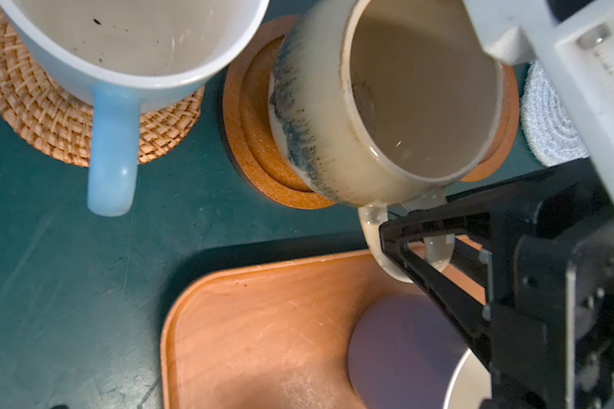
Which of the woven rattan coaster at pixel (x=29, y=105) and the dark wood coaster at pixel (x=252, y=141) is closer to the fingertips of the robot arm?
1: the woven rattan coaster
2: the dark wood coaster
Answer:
2
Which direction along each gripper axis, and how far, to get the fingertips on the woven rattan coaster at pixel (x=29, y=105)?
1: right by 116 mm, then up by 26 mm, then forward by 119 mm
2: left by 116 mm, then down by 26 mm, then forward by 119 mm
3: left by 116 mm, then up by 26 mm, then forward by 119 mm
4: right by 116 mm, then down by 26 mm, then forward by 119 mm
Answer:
3
